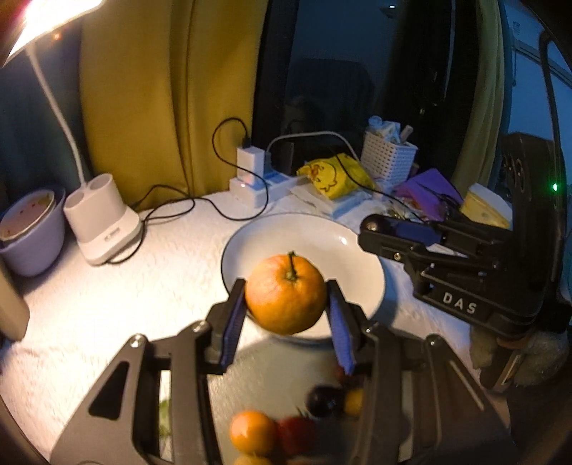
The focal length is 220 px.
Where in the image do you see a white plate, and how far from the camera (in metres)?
[315,236], 0.289 metres

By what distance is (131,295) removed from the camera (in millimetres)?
190

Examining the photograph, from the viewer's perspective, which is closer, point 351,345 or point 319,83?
point 351,345

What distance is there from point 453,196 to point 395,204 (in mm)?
190

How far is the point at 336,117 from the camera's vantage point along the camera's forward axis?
0.55 m

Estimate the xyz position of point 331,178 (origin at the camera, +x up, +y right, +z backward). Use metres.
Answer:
(0.087, 0.078, -0.350)

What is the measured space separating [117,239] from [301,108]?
46.2 centimetres

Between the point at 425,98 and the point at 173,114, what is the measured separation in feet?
3.31

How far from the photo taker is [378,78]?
1.819ft

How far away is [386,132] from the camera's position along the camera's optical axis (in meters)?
0.39

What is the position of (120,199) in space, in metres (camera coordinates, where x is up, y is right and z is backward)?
(0.048, -0.246, -0.259)

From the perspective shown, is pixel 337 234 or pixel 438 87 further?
pixel 438 87

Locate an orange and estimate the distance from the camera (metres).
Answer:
[286,297], 0.091 metres

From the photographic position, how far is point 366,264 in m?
0.25

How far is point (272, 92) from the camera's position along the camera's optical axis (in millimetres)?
367

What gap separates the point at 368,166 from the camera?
46.5 centimetres

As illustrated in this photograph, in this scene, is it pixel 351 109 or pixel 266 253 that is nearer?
pixel 266 253

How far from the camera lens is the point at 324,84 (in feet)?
1.49

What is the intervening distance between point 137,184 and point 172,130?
107 mm
